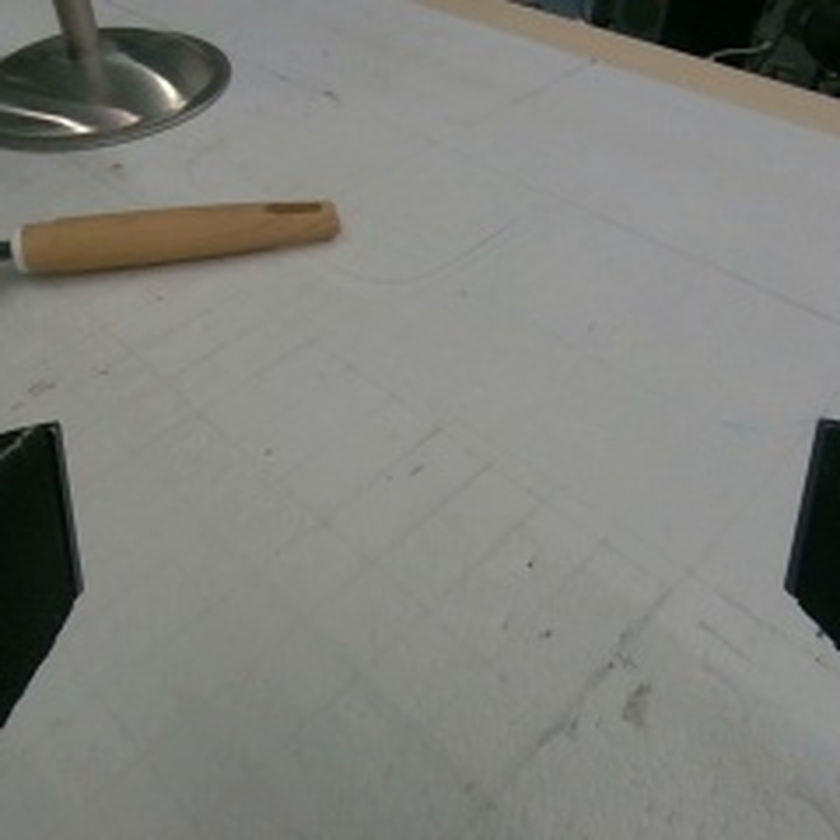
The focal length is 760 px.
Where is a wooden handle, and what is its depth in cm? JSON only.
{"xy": [117, 239], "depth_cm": 28.3}
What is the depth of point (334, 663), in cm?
18.0
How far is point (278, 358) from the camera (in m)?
0.255
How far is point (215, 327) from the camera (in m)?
0.268
